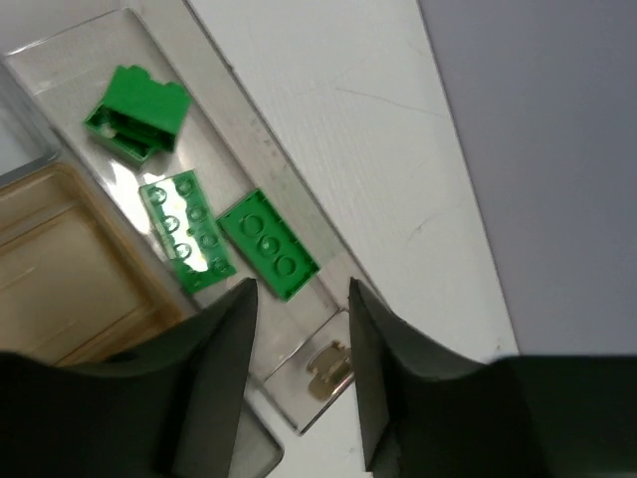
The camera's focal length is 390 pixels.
**What distance separates the point at (413, 173) from the camera? Give it in inches.**
11.7 in

**How far do you reckon the point at (244, 454) is from the point at (161, 24)? Give it in inches.**
9.1 in

**What's the camera's distance to the point at (244, 454)? Give it in inches.**
6.9 in

**Relative to the camera, is the point at (382, 156) farther off than the point at (161, 24)? Write 1 for yes and 0 for no.**
1

**How far does the point at (26, 31) lie from the point of view of this shot? Give it in inches.**
7.5 in

**If I'm looking through this camera, how far away is the point at (502, 214)? Give it in inches.**
12.4 in

**Give me the direct distance from the point at (382, 156) to the point at (502, 214). Give it in inches.**
4.5 in

